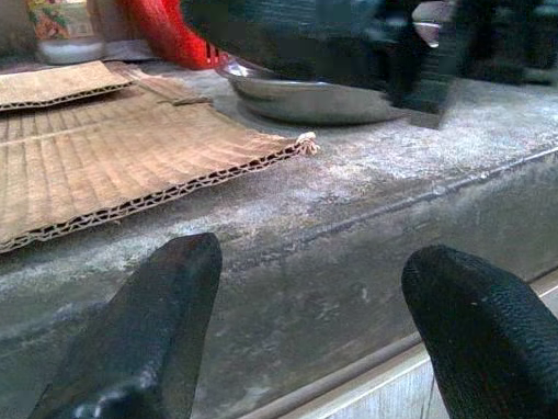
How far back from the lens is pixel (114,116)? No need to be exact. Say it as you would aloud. Twenty-eight centimetres.
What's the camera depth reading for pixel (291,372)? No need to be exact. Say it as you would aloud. Eighteen centimetres.
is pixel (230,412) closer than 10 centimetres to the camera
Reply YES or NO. NO.
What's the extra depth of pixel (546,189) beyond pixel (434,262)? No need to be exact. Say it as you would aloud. Twelve centimetres.
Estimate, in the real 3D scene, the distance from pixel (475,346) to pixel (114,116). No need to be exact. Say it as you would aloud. Twenty-six centimetres.
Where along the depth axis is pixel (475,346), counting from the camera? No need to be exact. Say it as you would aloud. Seven centimetres.
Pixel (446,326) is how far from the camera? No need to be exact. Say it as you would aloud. Eight centimetres.
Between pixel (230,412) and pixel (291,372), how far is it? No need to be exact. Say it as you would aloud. Three centimetres.
